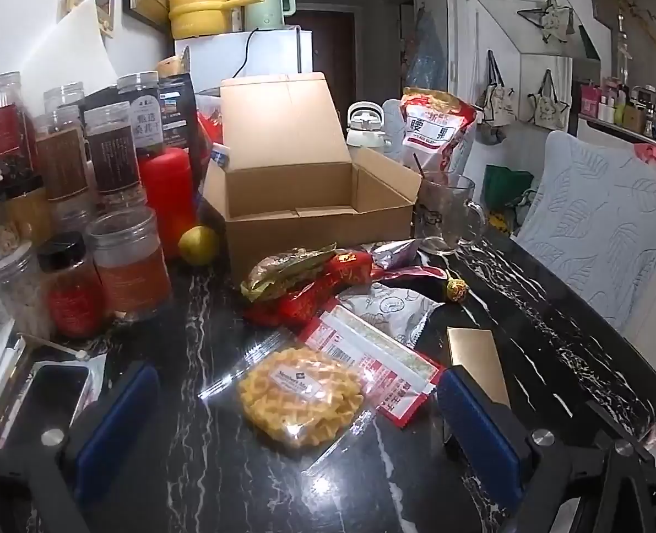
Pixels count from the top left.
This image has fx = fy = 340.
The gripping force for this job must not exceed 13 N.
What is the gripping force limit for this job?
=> 13 N
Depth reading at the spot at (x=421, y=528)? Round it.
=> 17 centimeters.
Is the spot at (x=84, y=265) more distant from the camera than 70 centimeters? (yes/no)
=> No.
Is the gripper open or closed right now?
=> It is open.
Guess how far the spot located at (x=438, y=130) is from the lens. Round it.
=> 57 centimeters.
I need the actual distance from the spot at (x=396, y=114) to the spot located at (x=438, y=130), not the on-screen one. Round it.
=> 56 centimeters.
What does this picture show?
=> A dark marble-patterned table holds an open cardboard box, a group of jars, a glass mug and various packaged snacks, with a gripper's jaws at the bottom edge of the view.
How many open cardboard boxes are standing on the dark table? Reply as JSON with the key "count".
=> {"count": 1}
